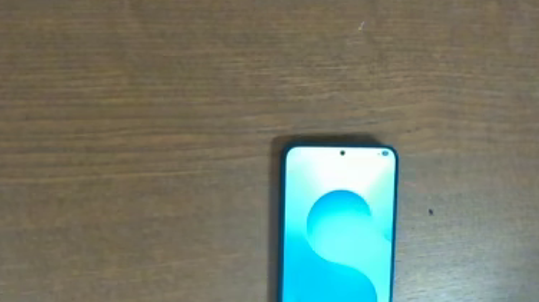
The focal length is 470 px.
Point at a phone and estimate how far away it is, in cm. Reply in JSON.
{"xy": [339, 178], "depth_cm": 28.8}
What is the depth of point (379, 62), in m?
0.300
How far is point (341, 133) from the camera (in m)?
0.298
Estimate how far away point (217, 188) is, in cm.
28.2
